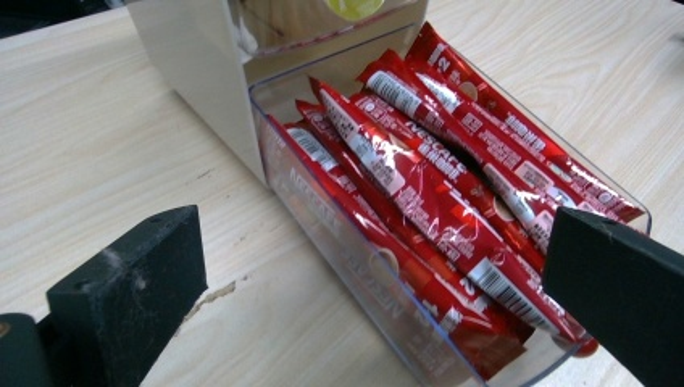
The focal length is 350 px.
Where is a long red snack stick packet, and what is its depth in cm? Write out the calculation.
Location: (417, 186)
Edges: (314, 79), (556, 334)
Size in pixels = √((556 − 314)² + (334 − 79)²) = 352 px
Real size ≈ 13.5 cm
Depth = focal length × real size / size in pixels = 350 × 13.5 / 352 = 13.4 cm
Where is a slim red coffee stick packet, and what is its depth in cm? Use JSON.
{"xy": [481, 334], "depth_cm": 11.7}
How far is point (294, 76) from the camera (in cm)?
17.3
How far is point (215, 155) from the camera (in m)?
0.247
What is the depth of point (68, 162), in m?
0.238
